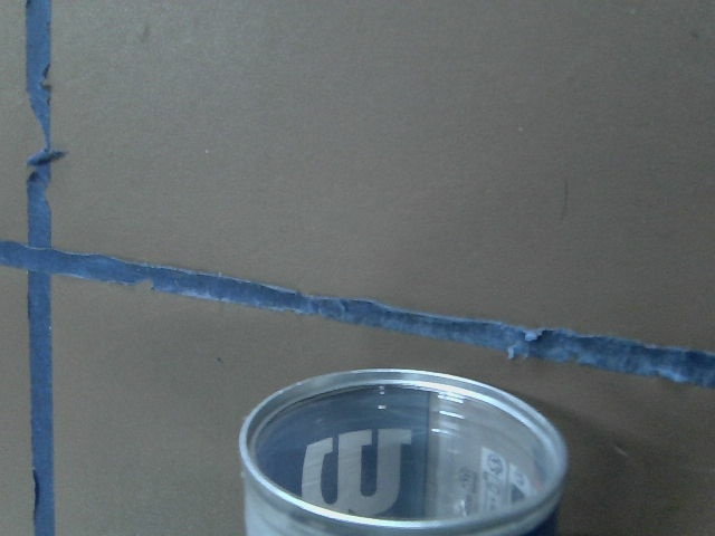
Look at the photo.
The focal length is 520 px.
**Question:** Now determine: the spot at pixel <5, 377> or the spot at pixel <511, 209>, which is farther from the camera?
**Answer:** spot at pixel <5, 377>

**Question:** What is the distance between the camera and the spot at pixel <524, 156>? Report lengths in centimeters. Round it. Digits only.
**Answer:** 14

**Question:** I need the actual distance from the spot at pixel <497, 479> to the spot at pixel <566, 53>, not the on-screen one. Report lengths in centimeters. Round it. Digits only.
**Answer:** 12

